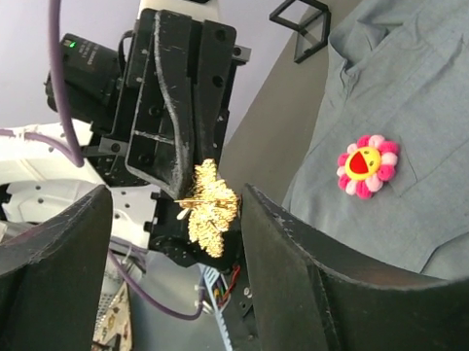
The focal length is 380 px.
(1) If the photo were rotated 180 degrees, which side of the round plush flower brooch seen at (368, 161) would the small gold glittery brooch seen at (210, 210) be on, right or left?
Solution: right
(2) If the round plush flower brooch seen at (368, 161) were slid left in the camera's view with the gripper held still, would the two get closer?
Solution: yes
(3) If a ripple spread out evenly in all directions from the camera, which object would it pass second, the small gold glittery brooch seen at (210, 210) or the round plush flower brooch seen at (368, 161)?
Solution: the round plush flower brooch
